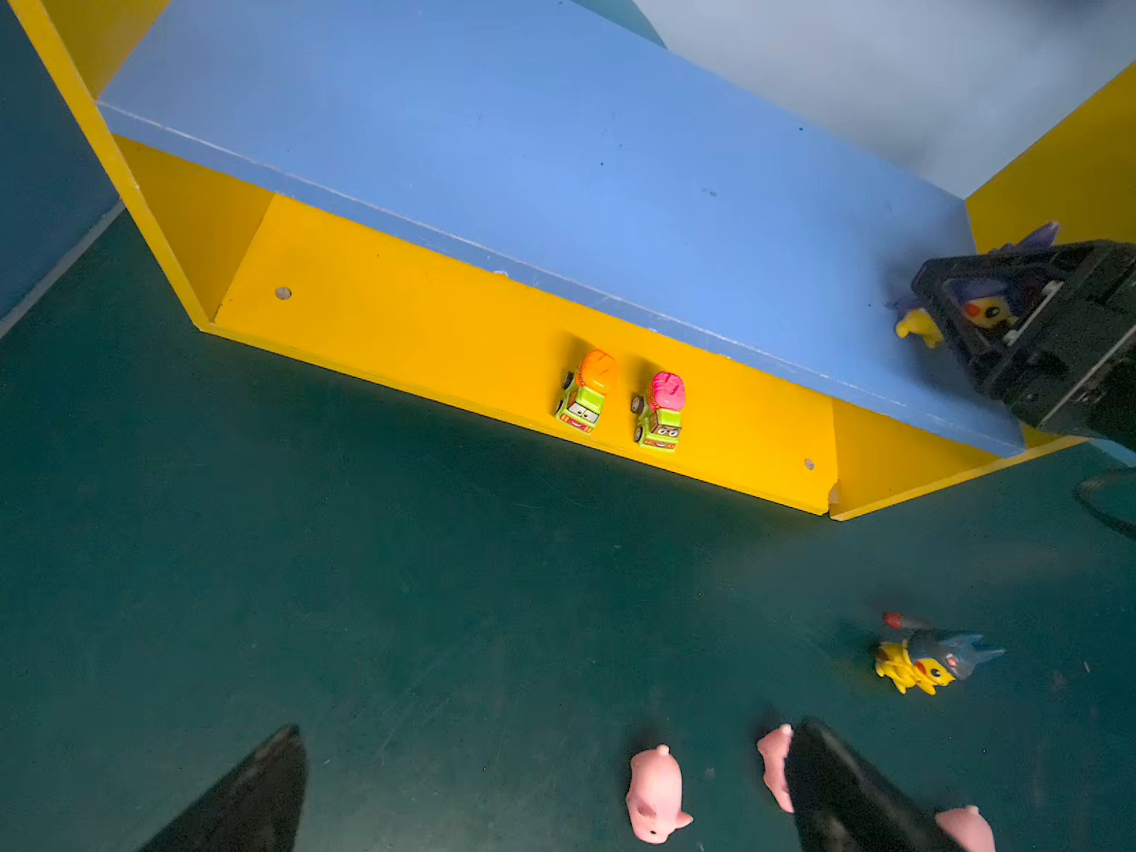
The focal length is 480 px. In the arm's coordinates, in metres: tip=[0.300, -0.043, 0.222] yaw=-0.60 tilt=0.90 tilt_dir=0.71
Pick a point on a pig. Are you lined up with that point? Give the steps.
Pig: pixel (657, 799)
Going straight down, the gripper lands at: (436, 692)
Offset right in the image: about 0.126 m
Offset up in the image: about -0.055 m
Image right, in the arm's axes = (cos(yaw), sin(yaw)) = (cos(-0.60), sin(-0.60)) = (0.825, -0.565)
Image up, in the arm's axes = (-sin(yaw), cos(yaw)) = (0.565, 0.825)
Move = offset right * image right + offset up * image up = 0.126 * (0.825, -0.565) + (-0.055) * (0.565, 0.825) = (0.073, -0.117) m
New position = tip + move = (0.300, -0.043) + (0.073, -0.117) = (0.373, -0.160) m
Distance to move = sqrt(0.073^2 + (-0.117)^2) = 0.138 m
Lined up (within 0.02 m)? 0.138 >= 0.02, so no
